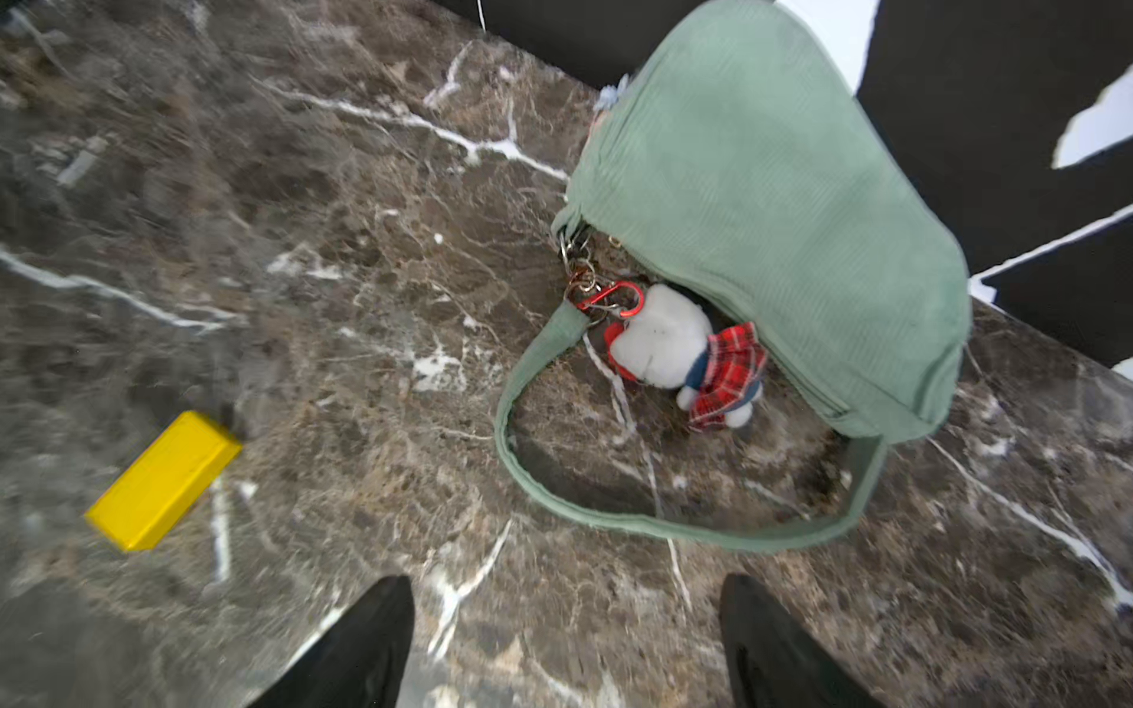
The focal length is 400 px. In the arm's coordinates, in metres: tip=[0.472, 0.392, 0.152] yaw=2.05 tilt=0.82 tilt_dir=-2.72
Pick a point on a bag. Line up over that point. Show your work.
Bag: at (737, 173)
Where the gripper would land: (548, 552)
Offset right in the image ≈ 0.095 m
Offset up in the image ≈ 0.177 m
Image right, in the arm's axes = (cos(yaw), sin(yaw)) = (cos(2.05), sin(2.05)) = (-0.461, 0.887)
Image up, in the arm's axes = (-sin(yaw), cos(yaw)) = (-0.887, -0.461)
Move = offset right × image right + offset up × image up = 0.095 × (-0.461, 0.887) + 0.177 × (-0.887, -0.461) = (-0.201, 0.003) m
New position = tip + move = (0.472, 0.392) + (-0.201, 0.003) = (0.271, 0.395) m
Length of the move = √((-0.201)² + 0.003²) = 0.201 m
Lined up before the move (within 0.02 m)? 0.201 ≥ 0.02, so no
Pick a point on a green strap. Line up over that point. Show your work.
Green strap: at (796, 534)
Where the gripper would land: (548, 552)
Offset right in the image ≈ 0.137 m
Offset up in the image ≈ 0.010 m
Image right, in the arm's axes = (cos(yaw), sin(yaw)) = (cos(2.05), sin(2.05)) = (-0.461, 0.887)
Image up, in the arm's axes = (-sin(yaw), cos(yaw)) = (-0.887, -0.461)
Move = offset right × image right + offset up × image up = 0.137 × (-0.461, 0.887) + 0.010 × (-0.887, -0.461) = (-0.072, 0.117) m
New position = tip + move = (0.472, 0.392) + (-0.072, 0.117) = (0.400, 0.509) m
Length of the move = √((-0.072)² + 0.117²) = 0.137 m
Lined up before the move (within 0.02 m)? 0.137 ≥ 0.02, so no
